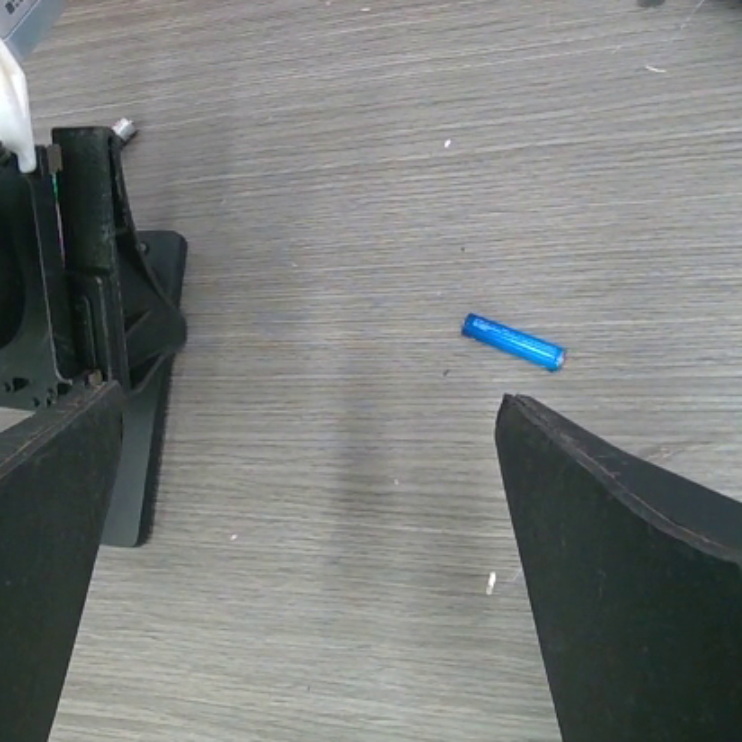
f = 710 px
Counting only the direction the gripper points, the blue battery @ x=479, y=328 is ahead of the jaw tips by 10.7 centimetres.
To line the gripper up with the blue battery @ x=479, y=328, it needs to move 6.9 centimetres to the right.
